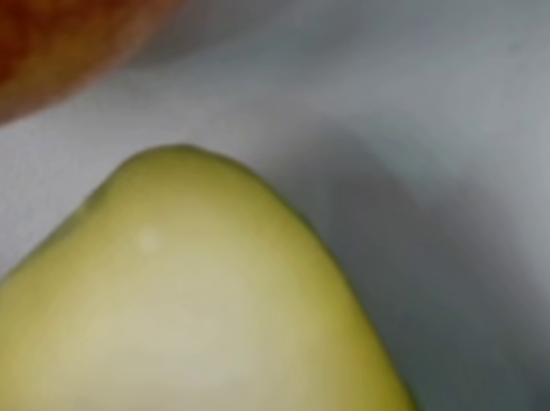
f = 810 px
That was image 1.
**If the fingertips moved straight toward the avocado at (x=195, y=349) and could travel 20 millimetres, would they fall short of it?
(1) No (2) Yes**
2

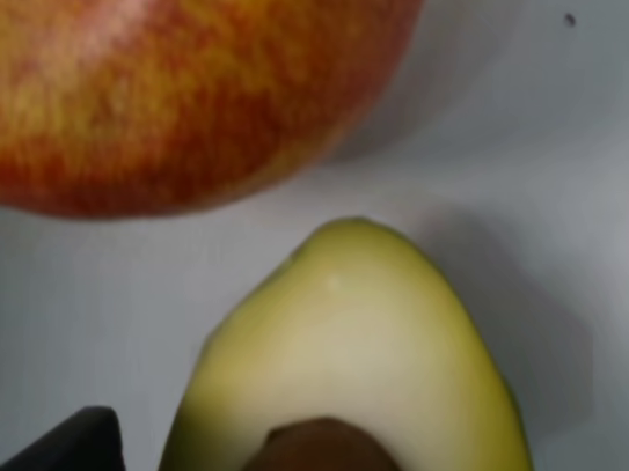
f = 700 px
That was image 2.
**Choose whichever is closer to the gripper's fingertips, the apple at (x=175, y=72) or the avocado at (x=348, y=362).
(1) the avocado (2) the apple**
1

